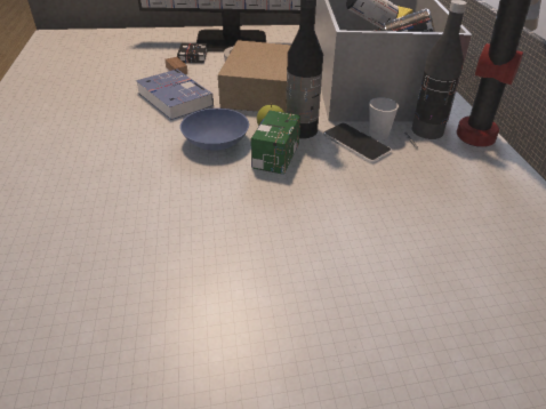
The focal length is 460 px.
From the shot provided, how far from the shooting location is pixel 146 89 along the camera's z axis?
3.760ft

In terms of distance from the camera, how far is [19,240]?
800 mm

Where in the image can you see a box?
(275, 142)

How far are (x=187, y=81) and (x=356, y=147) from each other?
474 millimetres

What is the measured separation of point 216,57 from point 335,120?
18.98 inches

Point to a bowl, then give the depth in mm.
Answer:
(215,128), 1058 mm

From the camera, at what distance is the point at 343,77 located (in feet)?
3.37

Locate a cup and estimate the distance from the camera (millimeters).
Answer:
[382, 118], 999 millimeters

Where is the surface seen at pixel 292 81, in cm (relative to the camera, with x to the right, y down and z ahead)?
(4.3, -25.8, 96.1)

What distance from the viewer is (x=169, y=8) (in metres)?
1.40

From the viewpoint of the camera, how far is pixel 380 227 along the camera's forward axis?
821 mm

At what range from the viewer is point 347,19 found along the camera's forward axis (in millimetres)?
1327

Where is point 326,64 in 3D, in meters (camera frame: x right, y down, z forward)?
(0.132, -0.347, 1.124)

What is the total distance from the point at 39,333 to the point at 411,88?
34.14 inches

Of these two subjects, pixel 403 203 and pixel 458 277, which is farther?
pixel 403 203

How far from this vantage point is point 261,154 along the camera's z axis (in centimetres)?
92.4

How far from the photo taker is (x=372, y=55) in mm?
994

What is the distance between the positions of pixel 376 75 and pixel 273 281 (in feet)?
1.83
